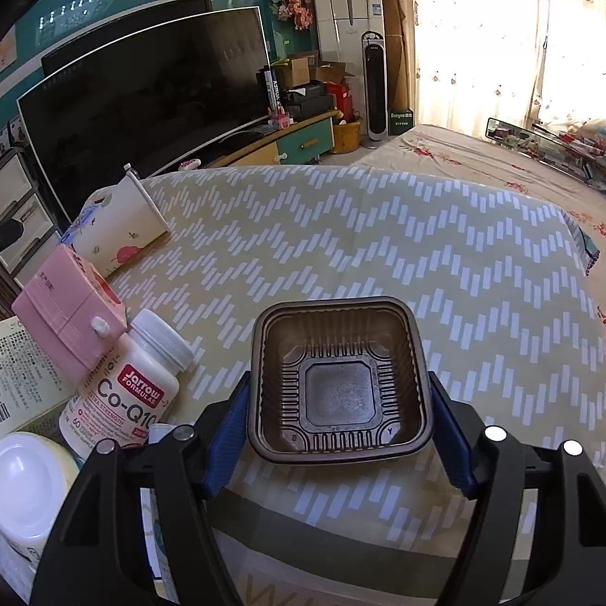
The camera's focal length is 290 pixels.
### Tell me if the brown plastic tray would slide into a 3cm opening without touching the sides.
No.

### The white jar located at x=130, y=390 to the brown plastic tray located at x=340, y=388, how far, in centimeters? Use a full sentence.
The distance from the white jar located at x=130, y=390 to the brown plastic tray located at x=340, y=388 is 9.5cm.

### Estimate the distance from the camera to the brown plastic tray. Answer in centimeters. Use a full sentence.
The brown plastic tray sits 11.0cm from the camera.

### From the camera, how far is the white jar located at x=130, y=390, in centimeters? Use a full sentence.
The white jar located at x=130, y=390 appears at a camera distance of 10.0cm.

